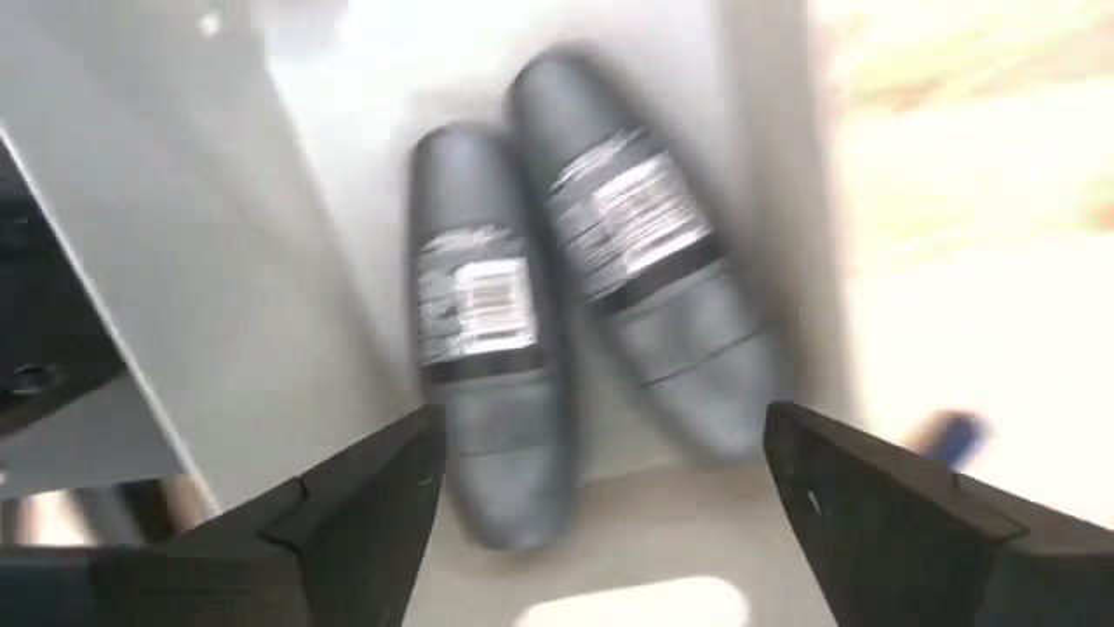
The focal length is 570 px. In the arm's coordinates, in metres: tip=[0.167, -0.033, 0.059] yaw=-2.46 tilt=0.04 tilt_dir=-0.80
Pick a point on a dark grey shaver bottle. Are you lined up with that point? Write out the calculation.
Dark grey shaver bottle: pixel (686, 333)
Spot straight below the gripper: (599, 339)
Gap right in the picture ≈ 0.022 m
Gap up in the picture ≈ 0.004 m
Picture right, in the arm's axes = (cos(yaw), sin(yaw)) = (cos(-2.46), sin(-2.46)) = (-0.777, -0.630)
Picture up, in the arm's axes = (-sin(yaw), cos(yaw)) = (0.630, -0.777)
Move = gap right × picture right + gap up × picture up = 0.022 × (-0.777, -0.630) + 0.004 × (0.630, -0.777) = (-0.015, -0.017) m
New position = tip + move = (0.167, -0.033) + (-0.015, -0.017) = (0.152, -0.050) m
Length of the move = √((-0.015)² + (-0.017)²) = 0.023 m
Lined up (within 0.02 m)? 0.023 ≥ 0.02, so no
